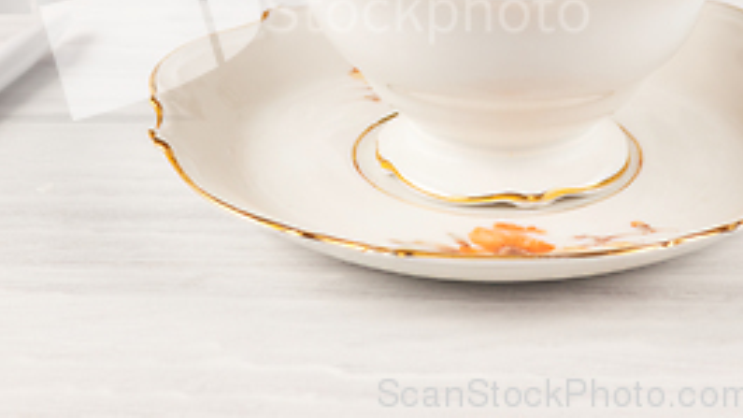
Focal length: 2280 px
is the teacup at (508,46) closer than 30 cm to the camera
(Y/N)

N

Give me the range from the camera to the white saucer at (368,217). [centimeters]

around 44.6 cm

Tell me the distance between the camera and the spot at pixel (410,26). [centimeters]

around 43.0 cm

What's the 3D distance the white saucer at (368,217) to the teacup at (508,46), in centimeters?

around 4.6 cm

